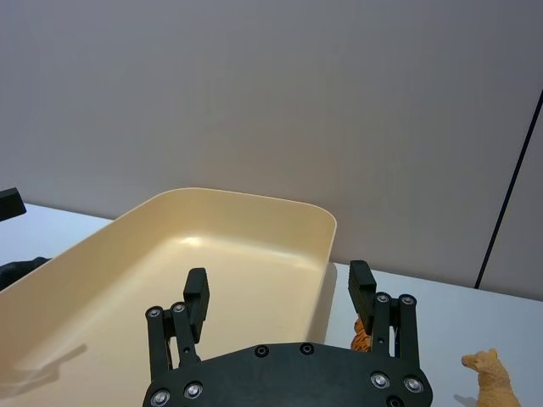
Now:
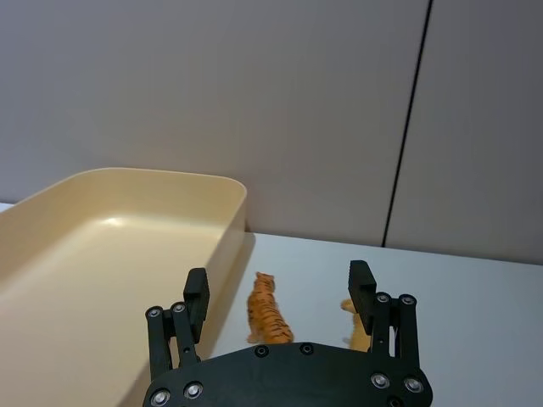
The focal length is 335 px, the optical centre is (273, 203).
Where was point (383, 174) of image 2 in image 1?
[484, 211]
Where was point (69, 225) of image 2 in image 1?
[152, 243]
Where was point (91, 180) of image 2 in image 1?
[175, 199]
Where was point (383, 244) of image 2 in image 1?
[476, 286]
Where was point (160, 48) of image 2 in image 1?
[259, 73]
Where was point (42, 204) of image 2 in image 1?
[132, 222]
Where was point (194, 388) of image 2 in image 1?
on the gripper
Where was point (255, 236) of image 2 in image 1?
[336, 266]
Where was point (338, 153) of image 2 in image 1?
[437, 186]
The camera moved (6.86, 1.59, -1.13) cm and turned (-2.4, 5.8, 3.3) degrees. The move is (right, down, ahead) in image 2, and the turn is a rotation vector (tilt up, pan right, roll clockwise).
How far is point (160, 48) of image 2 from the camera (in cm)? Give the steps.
Match in image 1: (259, 73)
Lens distortion: small
With the camera's turn undone = (259, 73) rotated by (2.4, -5.8, -3.3) degrees = (216, 57)
Shift in x = 216 − 160 = 56 px
Pixels from centre = 216 − 273 = -57 px
Depth = (focal length × move right − pixels from centre × move ahead) ÷ shift = (335 × 6.86 − (-57) × (-1.13)) ÷ 56 = (2298.1 − 64.41) ÷ 56 = 2233.69 ÷ 56 = 39.9 cm
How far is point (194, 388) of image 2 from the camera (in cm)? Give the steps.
Match in image 1: it moves with the camera, so can't triangulate
Estimated depth ≈ 10.2 cm
